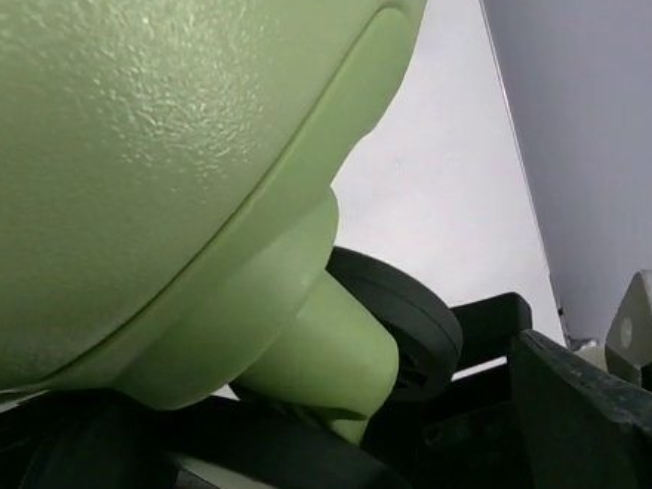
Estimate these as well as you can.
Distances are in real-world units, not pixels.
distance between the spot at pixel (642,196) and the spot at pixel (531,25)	20.8 cm
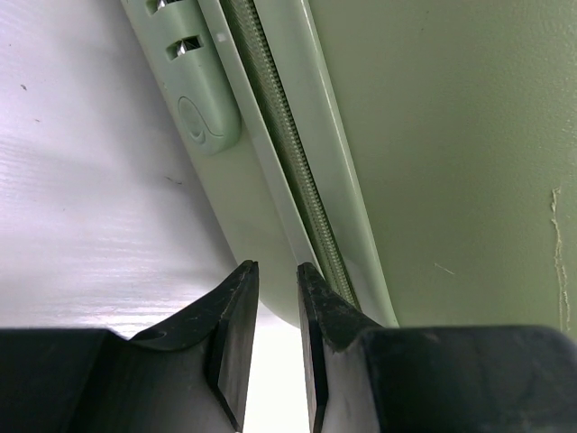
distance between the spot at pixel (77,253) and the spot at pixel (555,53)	20.8 cm
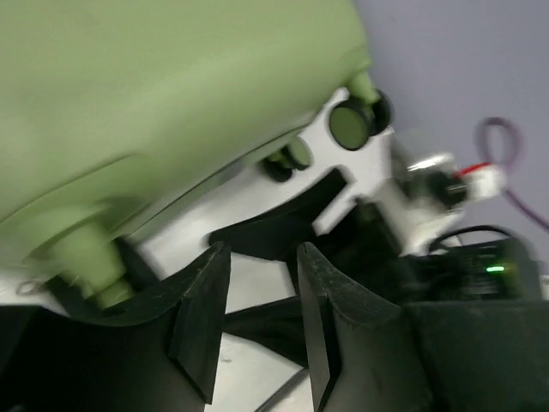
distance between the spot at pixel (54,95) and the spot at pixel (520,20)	68.4 cm
